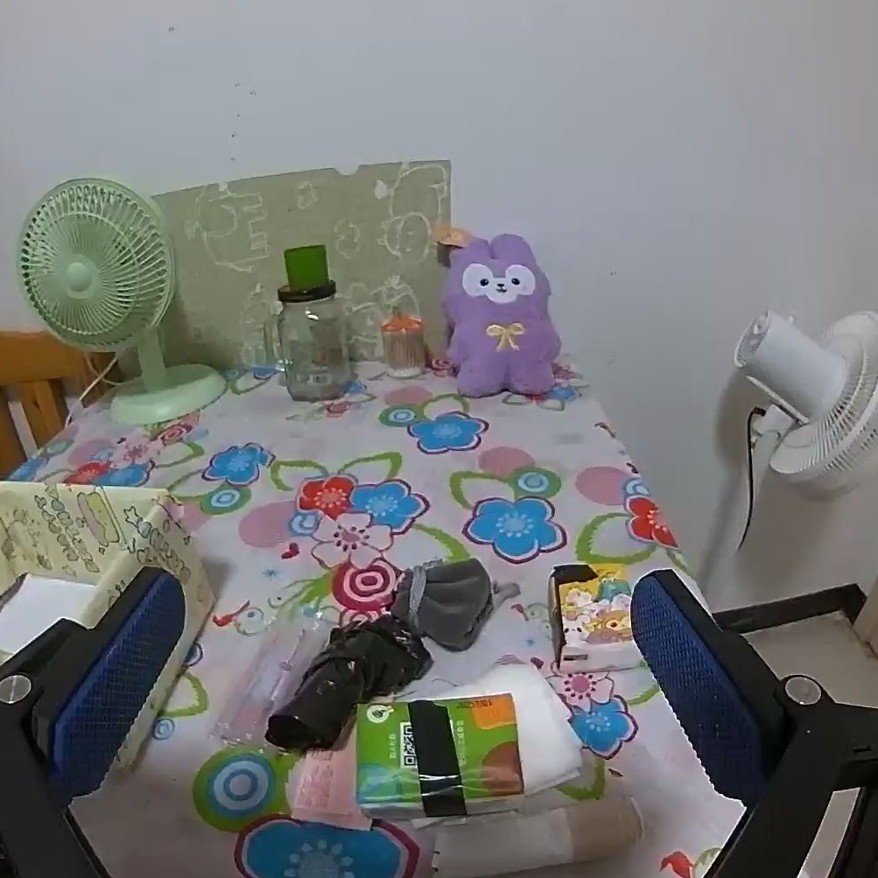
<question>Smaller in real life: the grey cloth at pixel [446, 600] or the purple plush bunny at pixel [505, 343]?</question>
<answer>grey cloth</answer>
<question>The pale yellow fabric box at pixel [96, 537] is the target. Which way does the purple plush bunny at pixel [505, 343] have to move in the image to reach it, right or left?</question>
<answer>left</answer>
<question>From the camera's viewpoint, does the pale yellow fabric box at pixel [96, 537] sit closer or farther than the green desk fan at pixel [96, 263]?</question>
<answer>closer</answer>
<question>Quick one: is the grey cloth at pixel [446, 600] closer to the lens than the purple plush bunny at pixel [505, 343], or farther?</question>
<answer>closer</answer>
